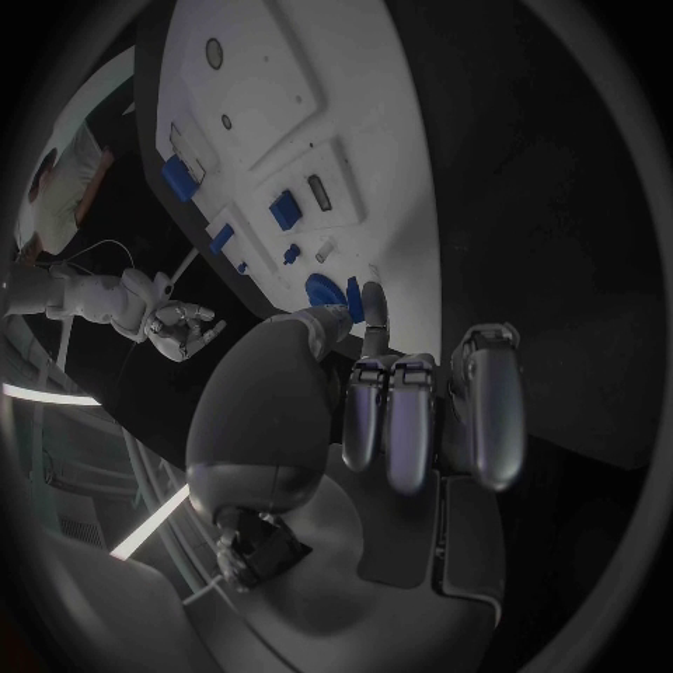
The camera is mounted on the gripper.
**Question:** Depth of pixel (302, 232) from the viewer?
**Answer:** Roughly 16.6cm.

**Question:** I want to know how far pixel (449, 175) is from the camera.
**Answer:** Pixel (449, 175) sits about 7.7cm away.

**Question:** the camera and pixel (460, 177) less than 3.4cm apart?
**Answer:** nope

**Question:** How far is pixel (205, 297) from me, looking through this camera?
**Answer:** I'd estimate 112.2cm.

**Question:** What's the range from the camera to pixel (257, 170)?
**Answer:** I'd say 14.2cm.

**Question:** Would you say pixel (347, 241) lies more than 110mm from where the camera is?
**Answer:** yep

